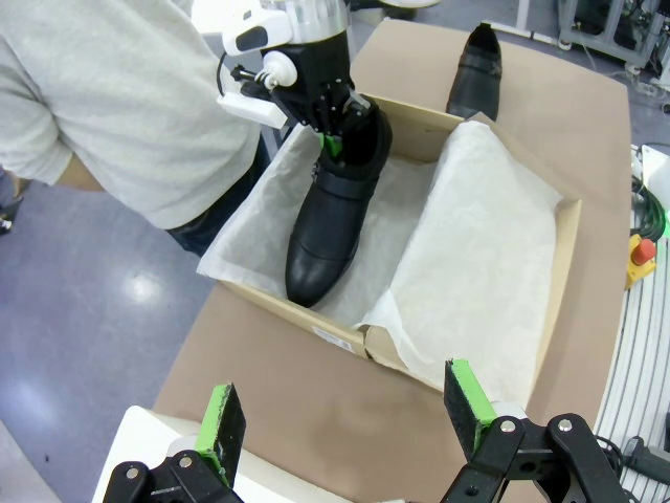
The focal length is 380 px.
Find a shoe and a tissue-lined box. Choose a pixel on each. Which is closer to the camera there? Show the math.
Shoe: at (327, 231), depth ~ 45.3 cm
Tissue-lined box: at (422, 131), depth ~ 53.9 cm
Comparison: 45.3 < 53.9
Answer: shoe
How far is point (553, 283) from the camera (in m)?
0.462
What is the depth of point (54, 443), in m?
1.490
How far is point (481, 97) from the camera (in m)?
0.579
